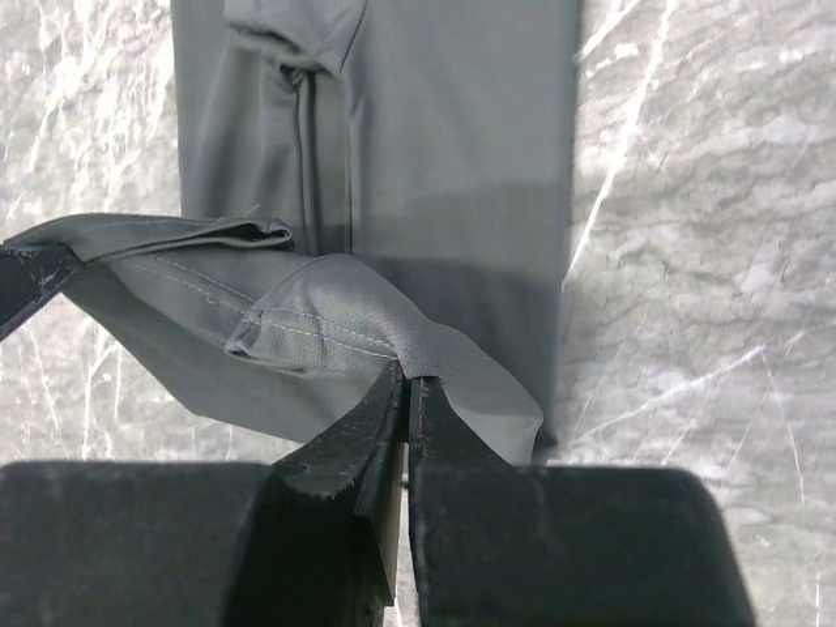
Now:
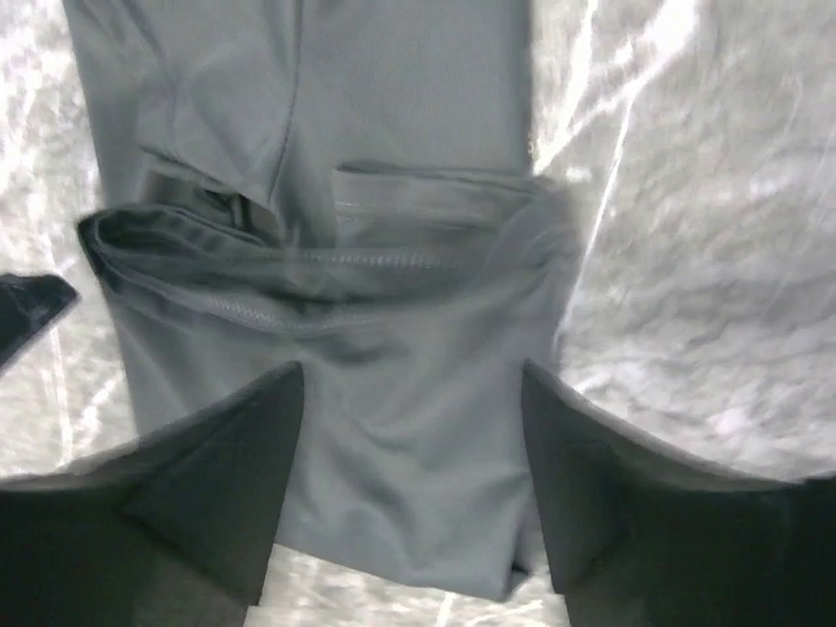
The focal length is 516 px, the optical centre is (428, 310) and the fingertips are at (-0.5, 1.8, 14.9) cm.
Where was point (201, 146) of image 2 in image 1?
[286, 17]
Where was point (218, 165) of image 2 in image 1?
[301, 31]
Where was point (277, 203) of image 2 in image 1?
[349, 71]
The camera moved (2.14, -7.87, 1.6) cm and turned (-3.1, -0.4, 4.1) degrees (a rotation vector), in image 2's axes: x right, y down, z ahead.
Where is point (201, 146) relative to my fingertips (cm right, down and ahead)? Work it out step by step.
Same point in image 1: (286, 17)
Lens distortion: small
Corrected for the turn = (286, 17) rotated by (3.1, 0.4, -4.1) degrees = (263, -9)
Shift in y = -9 - 146 = -155 px
Pixels from centre = -9 - 310 = -319 px
Depth = (focal length * move down - pixels from centre * move ahead) / shift = (516 * (-7.87) - (-319) * 1.6) / (-155) = (-4060.92 - (-510.4)) / (-155) = -3550.52 / (-155) = 22.9 cm
Right of the camera = (x - centre x) * depth / focal length = (201 - 428) * 22.9 / 516 = -10.1 cm
Down from the camera = (y - centre y) * depth / focal length = (146 - 310) * 22.9 / 516 = -7.3 cm
From the fingertips = (right, down, depth) - fingertips = (-10.1, -7.3, 22.9) - (-0.5, 1.8, 14.9) = (-9.6, -9.1, 8.0) cm
If I closed now, would that point be between the fingertips? no
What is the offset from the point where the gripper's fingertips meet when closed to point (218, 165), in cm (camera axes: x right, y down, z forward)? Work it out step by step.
Same point in image 1: (301, 31)
Lens distortion: small
Corrected for the turn = (301, 31) rotated by (3.1, 0.4, -4.1) degrees = (280, 4)
Shift in y = 4 - 165 = -161 px
Pixels from centre = 4 - 310 = -306 px
Depth = (focal length * move down - pixels from centre * move ahead) / shift = (516 * (-7.87) - (-306) * 1.6) / (-161) = (-4060.92 - (-489.6)) / (-161) = -3571.32 / (-161) = 22.2 cm
Right of the camera = (x - centre x) * depth / focal length = (218 - 428) * 22.2 / 516 = -9.0 cm
Down from the camera = (y - centre y) * depth / focal length = (165 - 310) * 22.2 / 516 = -6.2 cm
From the fingertips = (right, down, depth) - fingertips = (-9.0, -6.2, 22.2) - (-0.5, 1.8, 14.9) = (-8.5, -8.0, 7.3) cm
If I closed now, would that point be between the fingertips? no
